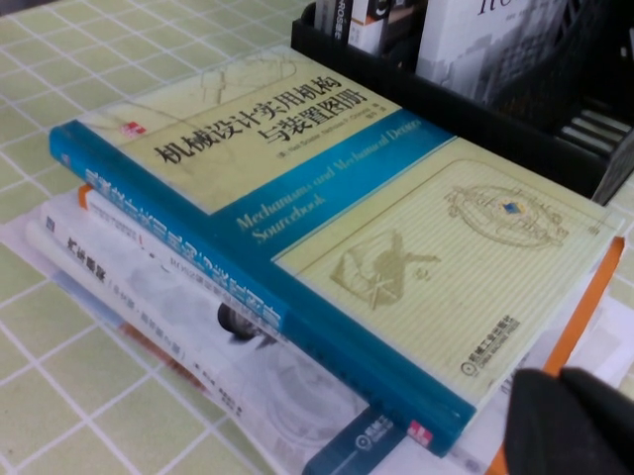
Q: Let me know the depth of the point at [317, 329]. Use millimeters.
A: That's 247 mm.
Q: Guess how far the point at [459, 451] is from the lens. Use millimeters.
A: The point at [459, 451] sits about 241 mm away.
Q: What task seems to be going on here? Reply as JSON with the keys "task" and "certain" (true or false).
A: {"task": "handling or tidying books, perhaps moving them between the stack and the black container", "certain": false}
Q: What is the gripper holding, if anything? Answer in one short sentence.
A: The gripper doesn't appear to be holding anything, though only a dark, blurry part of it shows at the lower right.
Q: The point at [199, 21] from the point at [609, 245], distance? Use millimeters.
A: Around 457 mm.
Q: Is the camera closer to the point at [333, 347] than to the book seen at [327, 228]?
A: Yes.
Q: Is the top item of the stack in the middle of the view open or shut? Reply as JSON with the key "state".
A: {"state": "shut"}
